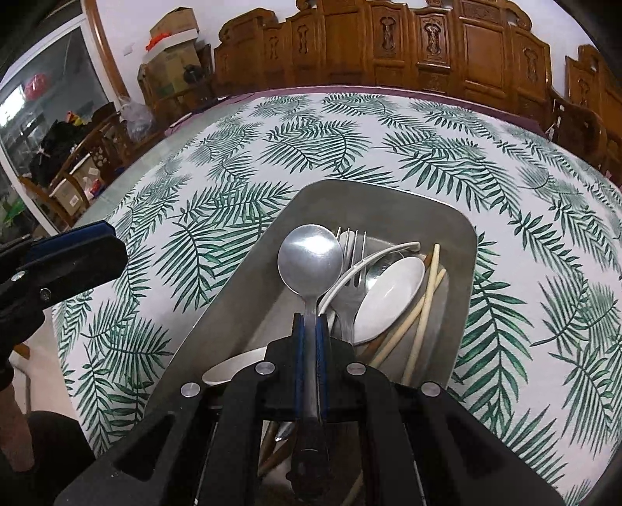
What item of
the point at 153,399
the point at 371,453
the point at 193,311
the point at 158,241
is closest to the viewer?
the point at 371,453

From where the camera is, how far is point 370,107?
398mm

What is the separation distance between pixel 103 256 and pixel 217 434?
0.248ft

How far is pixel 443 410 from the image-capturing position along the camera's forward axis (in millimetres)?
55

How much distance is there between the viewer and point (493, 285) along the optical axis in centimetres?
14.7

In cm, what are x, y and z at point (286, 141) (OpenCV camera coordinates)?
(-3.8, -19.8, 35.4)

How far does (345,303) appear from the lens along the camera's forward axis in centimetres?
15.2

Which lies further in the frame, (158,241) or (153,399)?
(158,241)

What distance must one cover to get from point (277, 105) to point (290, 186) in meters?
0.411

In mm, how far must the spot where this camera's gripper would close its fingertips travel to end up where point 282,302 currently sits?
51

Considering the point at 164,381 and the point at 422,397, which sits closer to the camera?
the point at 422,397

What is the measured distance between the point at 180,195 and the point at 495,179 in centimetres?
44.2

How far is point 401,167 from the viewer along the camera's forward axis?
253 mm

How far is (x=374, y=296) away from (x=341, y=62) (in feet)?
4.292

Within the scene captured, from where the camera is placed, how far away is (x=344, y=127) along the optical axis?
34.8cm

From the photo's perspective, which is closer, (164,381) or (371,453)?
(371,453)

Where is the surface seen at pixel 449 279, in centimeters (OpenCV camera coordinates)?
(10.1, 1.2, 15.1)

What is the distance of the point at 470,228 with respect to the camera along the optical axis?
4.71 inches

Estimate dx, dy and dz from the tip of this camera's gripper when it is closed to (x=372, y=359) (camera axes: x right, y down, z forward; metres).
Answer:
(0.037, 0.022, 0.005)

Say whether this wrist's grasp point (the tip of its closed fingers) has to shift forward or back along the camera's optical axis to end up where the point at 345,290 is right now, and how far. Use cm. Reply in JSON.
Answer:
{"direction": "forward", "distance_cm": 2.6}

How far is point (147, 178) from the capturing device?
0.422m

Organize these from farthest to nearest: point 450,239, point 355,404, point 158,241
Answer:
point 158,241 → point 450,239 → point 355,404

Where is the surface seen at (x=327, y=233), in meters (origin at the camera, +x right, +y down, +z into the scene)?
(0.012, -0.019, 0.154)

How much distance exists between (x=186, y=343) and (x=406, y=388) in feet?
0.348

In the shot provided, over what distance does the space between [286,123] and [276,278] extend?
1.179 feet

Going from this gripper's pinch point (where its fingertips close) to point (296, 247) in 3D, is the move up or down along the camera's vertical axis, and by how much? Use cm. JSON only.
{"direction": "up", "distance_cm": 4.6}

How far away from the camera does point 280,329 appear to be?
0.536ft
